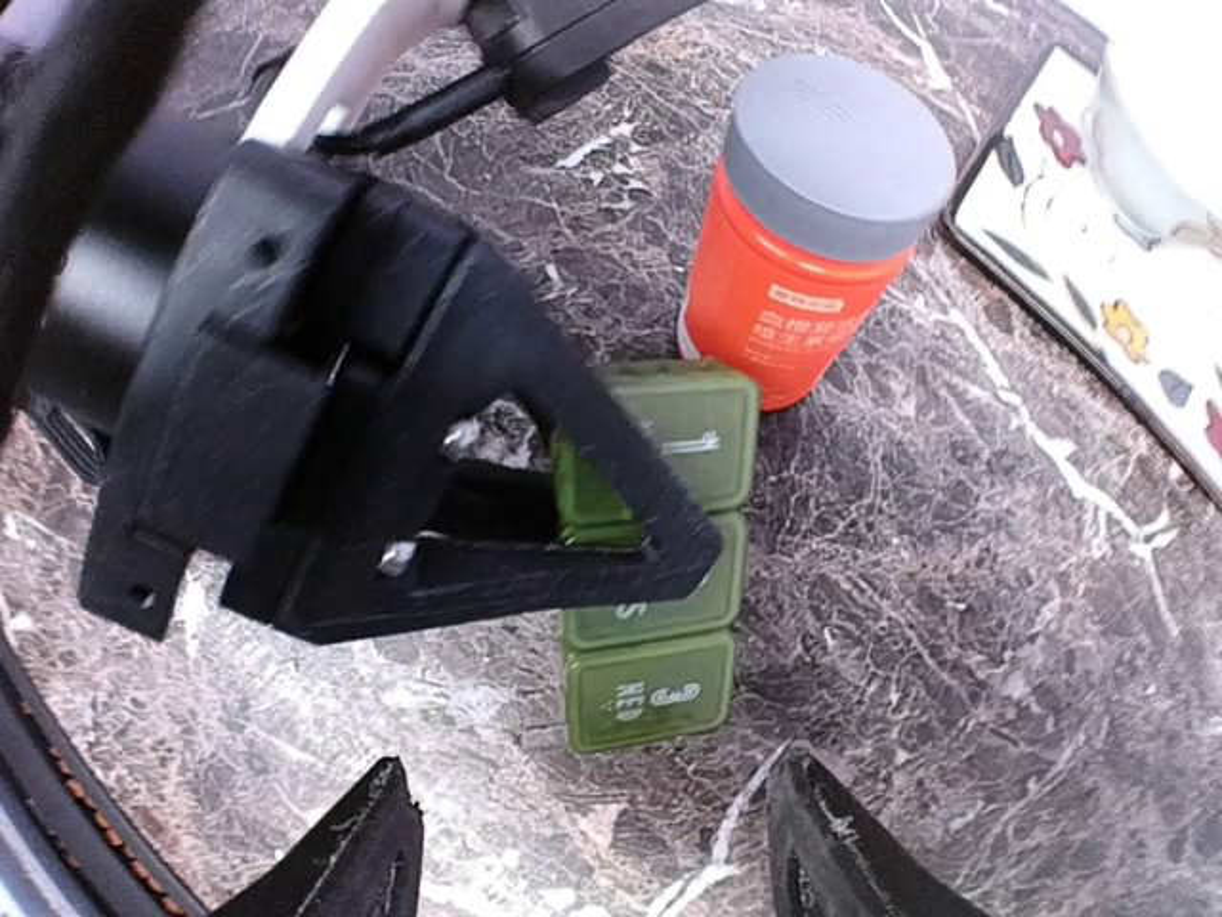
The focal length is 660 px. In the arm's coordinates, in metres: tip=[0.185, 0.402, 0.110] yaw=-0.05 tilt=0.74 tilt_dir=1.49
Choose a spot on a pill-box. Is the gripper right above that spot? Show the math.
Pill-box: pixel (631, 696)
Going straight down, the gripper lands at: (589, 748)
Offset right in the picture: about 0.009 m
Offset up in the picture: about 0.012 m
Picture right, in the arm's axes = (cos(yaw), sin(yaw)) = (cos(-0.05), sin(-0.05)) = (0.999, -0.050)
Picture up, in the arm's axes = (-sin(yaw), cos(yaw)) = (0.050, 0.999)
Move = offset right * picture right + offset up * picture up = 0.009 * (0.999, -0.050) + 0.012 * (0.050, 0.999) = (0.010, 0.012) m
Goal = tip + move = (0.185, 0.402) + (0.010, 0.012) = (0.195, 0.414) m
Length of the move = sqrt(0.010^2 + 0.012^2) = 0.016 m
Lined up (within 0.02 m)? 0.016 < 0.02, so yes
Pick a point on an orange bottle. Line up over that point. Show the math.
Orange bottle: pixel (833, 176)
Going straight down, the gripper lands at: (589, 748)
Offset right in the picture: about 0.048 m
Offset up in the picture: about 0.110 m
Picture right, in the arm's axes = (cos(yaw), sin(yaw)) = (cos(-0.05), sin(-0.05)) = (0.999, -0.050)
Picture up, in the arm's axes = (-sin(yaw), cos(yaw)) = (0.050, 0.999)
Move = offset right * picture right + offset up * picture up = 0.048 * (0.999, -0.050) + 0.110 * (0.050, 0.999) = (0.053, 0.107) m
Goal = tip + move = (0.185, 0.402) + (0.053, 0.107) = (0.238, 0.509) m
Length of the move = sqrt(0.053^2 + 0.107^2) = 0.119 m
Lined up to begin with (within 0.02 m)? 0.119 >= 0.02, so no
